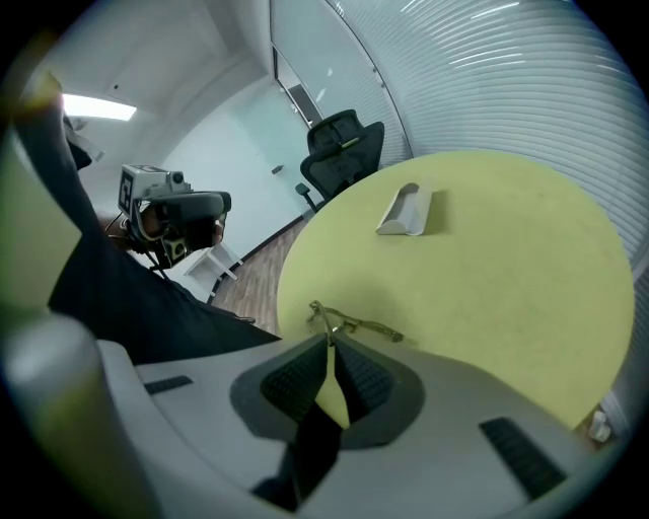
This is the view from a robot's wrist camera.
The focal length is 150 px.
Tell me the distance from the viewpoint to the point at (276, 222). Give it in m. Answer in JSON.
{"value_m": 2.67}
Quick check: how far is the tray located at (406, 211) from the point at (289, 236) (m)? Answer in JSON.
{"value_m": 2.44}
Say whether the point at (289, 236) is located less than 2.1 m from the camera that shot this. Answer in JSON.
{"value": false}
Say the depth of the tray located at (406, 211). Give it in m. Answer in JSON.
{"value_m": 0.30}
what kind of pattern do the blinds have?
they have thin horizontal slats that look like rows of stripes.
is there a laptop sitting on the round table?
no, there isn't one
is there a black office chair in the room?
yes, there's a black office chair beyond the table.
